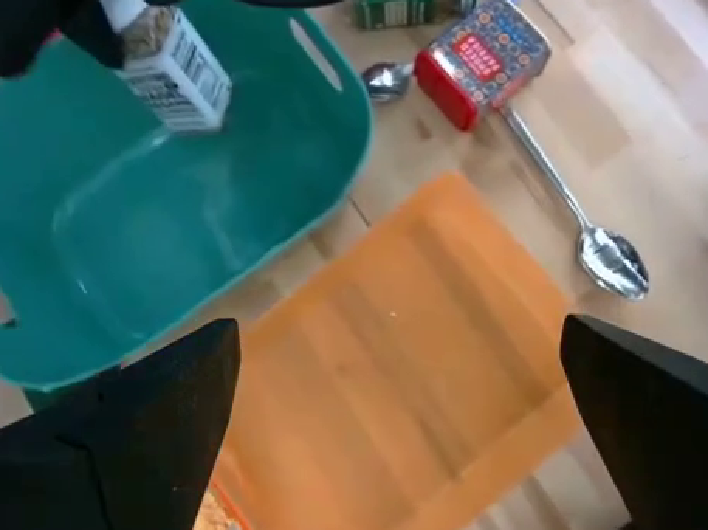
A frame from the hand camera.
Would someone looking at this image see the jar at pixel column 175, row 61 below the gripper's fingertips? No.
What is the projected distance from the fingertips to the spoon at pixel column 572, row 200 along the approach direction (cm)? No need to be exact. 29 centimeters.
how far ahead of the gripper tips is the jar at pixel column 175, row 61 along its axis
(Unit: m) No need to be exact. 0.22 meters.
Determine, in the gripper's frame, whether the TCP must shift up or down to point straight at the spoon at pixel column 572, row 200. Down.
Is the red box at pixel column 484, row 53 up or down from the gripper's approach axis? Up.
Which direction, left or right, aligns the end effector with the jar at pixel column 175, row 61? Left.
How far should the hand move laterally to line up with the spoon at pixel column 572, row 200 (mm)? Right: 152 millimeters.
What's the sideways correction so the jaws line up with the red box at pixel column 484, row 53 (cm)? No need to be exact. Right: 8 centimeters.
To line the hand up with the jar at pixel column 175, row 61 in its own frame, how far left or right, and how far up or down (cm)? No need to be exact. Left: 12 centimeters / up: 6 centimeters.
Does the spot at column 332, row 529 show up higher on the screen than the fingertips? No.
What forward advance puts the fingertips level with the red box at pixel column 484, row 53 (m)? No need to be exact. 0.31 meters.
